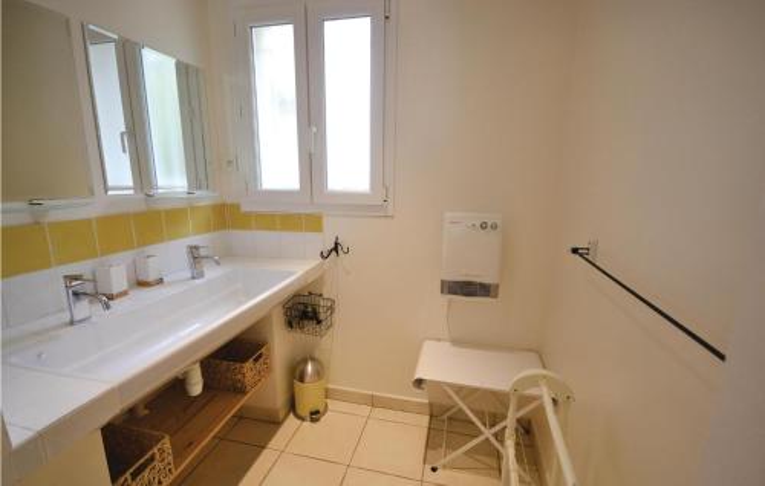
Question: What distance is there between the white bathroom sink near column 147, row 323 and the brass step trash can near column 309, row 390?
Answer: approx. 2.4 ft

Question: Any idea how far the spot at pixel column 118, row 144 is from the window glass pane near column 348, row 103?
Answer: approx. 2.6 ft

Question: Checking: how far is the wicker storage basket near column 237, row 366 from the wall mirror near column 147, row 116?
Answer: approx. 2.9 ft

Question: What is the depth value of the wall mirror near column 147, row 116?
Answer: approx. 4.4 ft

